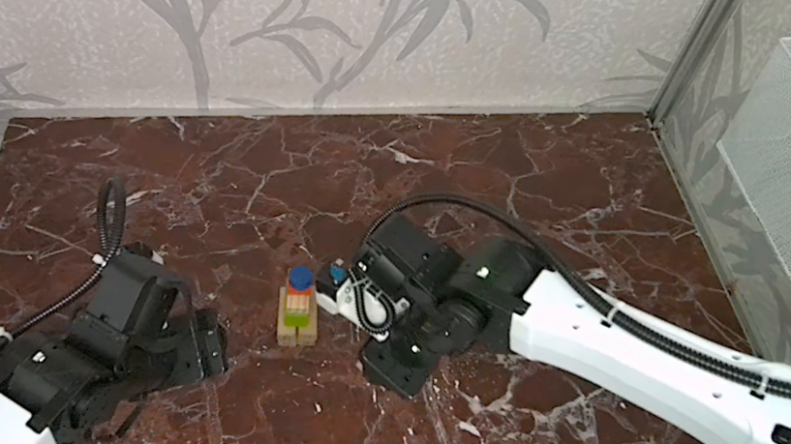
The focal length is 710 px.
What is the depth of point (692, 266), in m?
1.054
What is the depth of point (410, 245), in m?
0.620
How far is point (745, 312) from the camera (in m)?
1.051
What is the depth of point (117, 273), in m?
0.584
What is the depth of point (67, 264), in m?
1.057
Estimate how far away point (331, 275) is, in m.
0.721
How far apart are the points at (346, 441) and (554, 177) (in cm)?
56.6
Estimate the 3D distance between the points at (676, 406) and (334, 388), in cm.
50.7
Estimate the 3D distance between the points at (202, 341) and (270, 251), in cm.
36.8
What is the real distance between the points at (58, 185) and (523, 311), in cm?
83.0
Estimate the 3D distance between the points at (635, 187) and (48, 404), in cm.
96.8
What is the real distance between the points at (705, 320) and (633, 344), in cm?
61.3
